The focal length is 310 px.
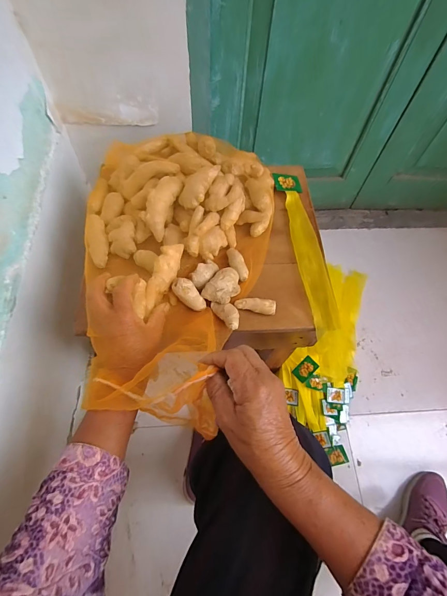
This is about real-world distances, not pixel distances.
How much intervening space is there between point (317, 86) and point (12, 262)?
0.841 meters

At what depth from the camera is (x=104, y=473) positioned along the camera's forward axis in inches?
12.73

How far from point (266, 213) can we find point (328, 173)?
27.70 inches

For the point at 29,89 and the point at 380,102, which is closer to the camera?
the point at 29,89

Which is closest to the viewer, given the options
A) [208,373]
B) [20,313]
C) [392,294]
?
[208,373]

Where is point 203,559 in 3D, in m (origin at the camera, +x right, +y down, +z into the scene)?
(-0.021, 0.271, 0.321)

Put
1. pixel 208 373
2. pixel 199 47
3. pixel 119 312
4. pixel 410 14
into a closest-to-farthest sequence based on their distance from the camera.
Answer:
1. pixel 208 373
2. pixel 119 312
3. pixel 199 47
4. pixel 410 14

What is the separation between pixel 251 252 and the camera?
518 millimetres

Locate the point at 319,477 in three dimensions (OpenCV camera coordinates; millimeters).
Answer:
(84, 158, 272)

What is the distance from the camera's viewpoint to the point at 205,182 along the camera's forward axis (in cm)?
50.1

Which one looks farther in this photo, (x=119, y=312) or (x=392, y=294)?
(x=392, y=294)

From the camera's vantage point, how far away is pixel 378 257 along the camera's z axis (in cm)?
118.9

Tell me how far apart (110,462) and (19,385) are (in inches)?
9.33

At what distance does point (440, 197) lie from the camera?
1.320 metres

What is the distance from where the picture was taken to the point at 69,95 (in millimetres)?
623

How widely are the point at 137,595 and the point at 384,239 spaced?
4.318ft

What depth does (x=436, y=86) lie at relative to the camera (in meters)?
0.897

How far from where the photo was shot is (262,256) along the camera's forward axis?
52.0cm

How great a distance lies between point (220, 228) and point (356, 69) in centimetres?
64.6

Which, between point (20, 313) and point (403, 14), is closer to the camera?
point (20, 313)

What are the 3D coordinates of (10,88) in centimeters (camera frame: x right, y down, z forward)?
(-33.1, -32.5, 47.9)

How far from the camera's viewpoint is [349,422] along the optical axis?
836mm

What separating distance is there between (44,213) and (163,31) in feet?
1.280
